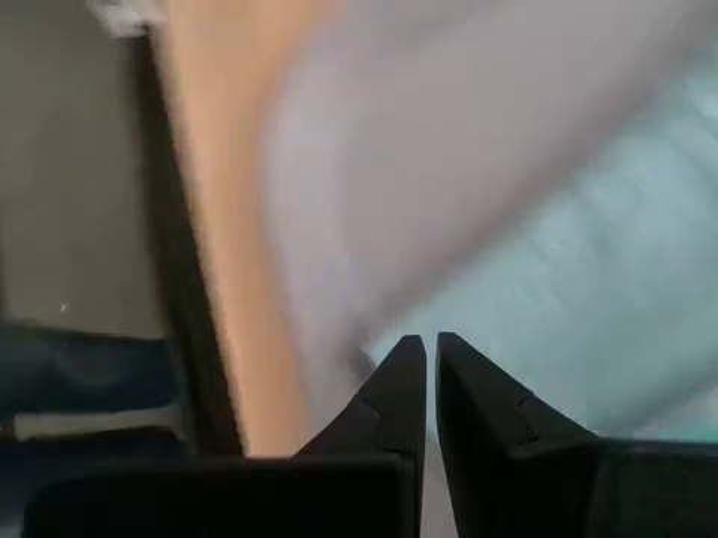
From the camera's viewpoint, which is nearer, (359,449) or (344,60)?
(359,449)

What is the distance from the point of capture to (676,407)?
119 mm

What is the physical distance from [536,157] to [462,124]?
27 millimetres

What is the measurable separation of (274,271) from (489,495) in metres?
0.13

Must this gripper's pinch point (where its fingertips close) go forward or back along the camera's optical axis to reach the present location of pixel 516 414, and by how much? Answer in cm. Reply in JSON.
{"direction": "back", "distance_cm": 4.3}

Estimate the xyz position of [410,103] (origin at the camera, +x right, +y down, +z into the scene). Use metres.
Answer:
(0.018, -0.057, 0.168)

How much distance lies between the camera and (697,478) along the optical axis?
3.3 centimetres

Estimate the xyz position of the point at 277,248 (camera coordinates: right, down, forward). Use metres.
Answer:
(-0.030, -0.007, 0.182)

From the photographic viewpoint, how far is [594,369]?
12.7 centimetres

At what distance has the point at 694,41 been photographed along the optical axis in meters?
0.13

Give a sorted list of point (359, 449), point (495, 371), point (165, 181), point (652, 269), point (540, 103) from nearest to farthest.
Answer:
point (359, 449)
point (495, 371)
point (652, 269)
point (540, 103)
point (165, 181)

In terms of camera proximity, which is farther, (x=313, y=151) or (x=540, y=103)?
(x=313, y=151)

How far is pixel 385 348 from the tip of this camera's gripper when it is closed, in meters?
0.05

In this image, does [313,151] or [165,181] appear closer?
[313,151]

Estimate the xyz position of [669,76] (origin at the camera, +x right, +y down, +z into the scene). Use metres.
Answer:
(0.085, -0.053, 0.129)

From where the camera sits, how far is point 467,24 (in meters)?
0.16

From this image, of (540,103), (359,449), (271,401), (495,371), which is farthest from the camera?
(271,401)

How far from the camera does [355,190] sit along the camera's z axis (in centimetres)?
17.2

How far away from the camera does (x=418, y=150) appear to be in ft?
0.54

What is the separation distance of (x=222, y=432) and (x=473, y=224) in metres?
0.12

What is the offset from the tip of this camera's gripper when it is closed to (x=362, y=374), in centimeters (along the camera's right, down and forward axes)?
(-1.4, 1.6, 5.1)

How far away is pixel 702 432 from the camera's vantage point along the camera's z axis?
0.12m

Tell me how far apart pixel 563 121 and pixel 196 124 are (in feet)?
0.48

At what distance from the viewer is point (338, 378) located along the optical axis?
6.38 inches

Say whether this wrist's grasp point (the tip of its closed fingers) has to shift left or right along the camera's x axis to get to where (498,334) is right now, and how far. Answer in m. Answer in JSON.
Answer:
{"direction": "right", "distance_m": 0.025}

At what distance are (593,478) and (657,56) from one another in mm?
138

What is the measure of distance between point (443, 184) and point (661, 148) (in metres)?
0.06
